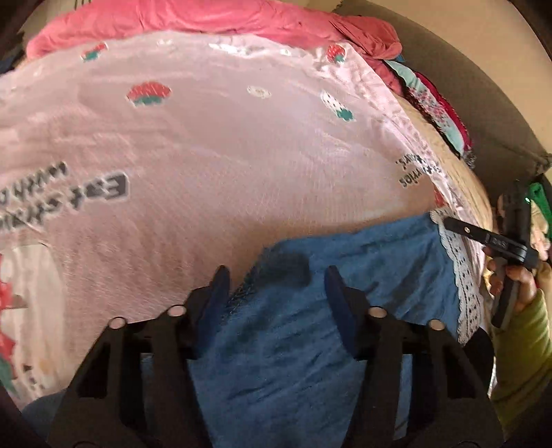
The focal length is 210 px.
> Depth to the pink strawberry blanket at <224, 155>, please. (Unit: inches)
6.9 in
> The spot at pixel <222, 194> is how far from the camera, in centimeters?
15.6 cm
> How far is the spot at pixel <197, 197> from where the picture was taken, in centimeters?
14.6 cm
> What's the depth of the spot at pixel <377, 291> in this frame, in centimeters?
14.4 cm
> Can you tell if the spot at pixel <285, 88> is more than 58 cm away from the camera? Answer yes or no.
No
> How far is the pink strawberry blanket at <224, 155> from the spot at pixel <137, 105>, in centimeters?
12.4 cm
